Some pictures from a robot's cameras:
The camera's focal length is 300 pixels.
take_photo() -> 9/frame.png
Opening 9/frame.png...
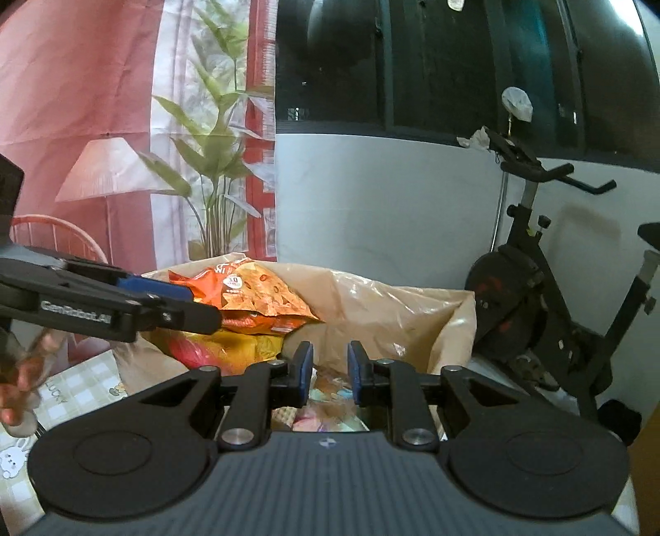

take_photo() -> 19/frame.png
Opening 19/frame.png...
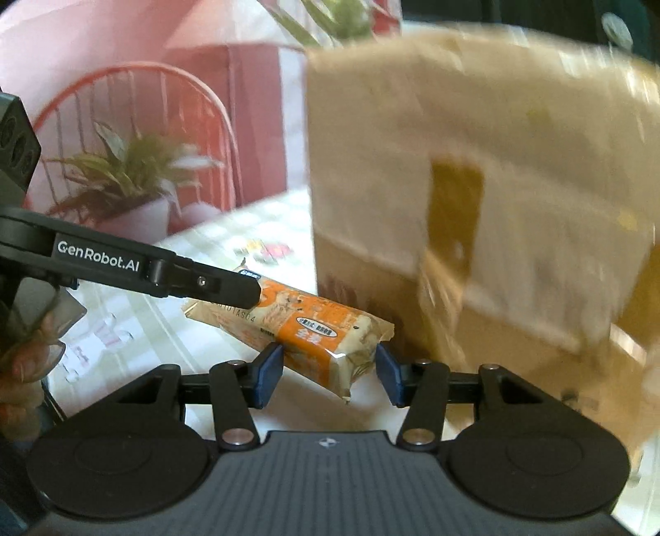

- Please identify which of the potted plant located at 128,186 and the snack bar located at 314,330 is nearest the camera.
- The snack bar
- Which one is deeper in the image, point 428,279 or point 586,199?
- Point 428,279
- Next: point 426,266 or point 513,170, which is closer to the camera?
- Point 513,170
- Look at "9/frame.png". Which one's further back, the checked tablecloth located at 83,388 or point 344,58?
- Point 344,58
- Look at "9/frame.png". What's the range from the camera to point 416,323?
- 26.6 cm
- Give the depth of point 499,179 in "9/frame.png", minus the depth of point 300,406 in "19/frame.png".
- 117.7 cm
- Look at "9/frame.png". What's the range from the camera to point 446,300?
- 25.3 cm
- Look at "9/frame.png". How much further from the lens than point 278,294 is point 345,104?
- 98.1 cm
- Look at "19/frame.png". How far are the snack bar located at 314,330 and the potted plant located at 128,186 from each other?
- 45.8 cm
